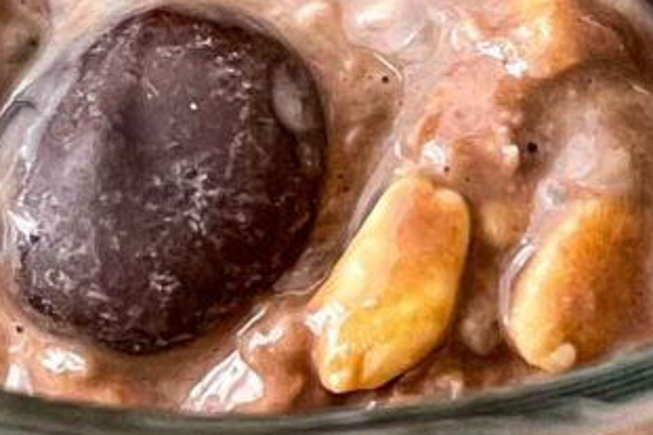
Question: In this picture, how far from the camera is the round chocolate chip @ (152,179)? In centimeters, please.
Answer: 17.5

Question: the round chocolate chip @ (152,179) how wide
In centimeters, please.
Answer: 1.5

